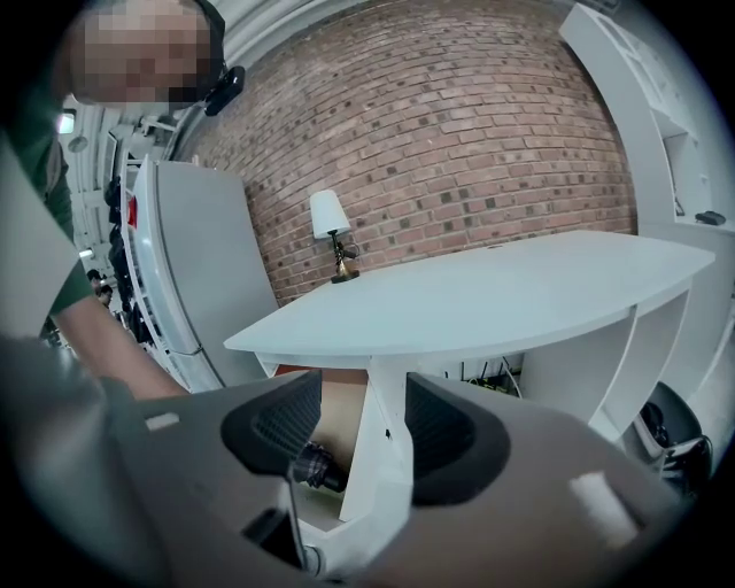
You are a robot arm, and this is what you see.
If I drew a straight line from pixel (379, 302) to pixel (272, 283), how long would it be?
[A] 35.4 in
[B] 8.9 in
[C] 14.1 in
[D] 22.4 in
A
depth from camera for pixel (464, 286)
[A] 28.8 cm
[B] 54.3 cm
A
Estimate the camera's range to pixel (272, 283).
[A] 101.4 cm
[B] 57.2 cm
A
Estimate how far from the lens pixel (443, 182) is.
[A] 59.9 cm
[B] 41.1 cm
A
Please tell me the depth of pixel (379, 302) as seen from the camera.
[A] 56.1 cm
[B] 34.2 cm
B
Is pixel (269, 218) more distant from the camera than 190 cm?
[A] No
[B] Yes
A
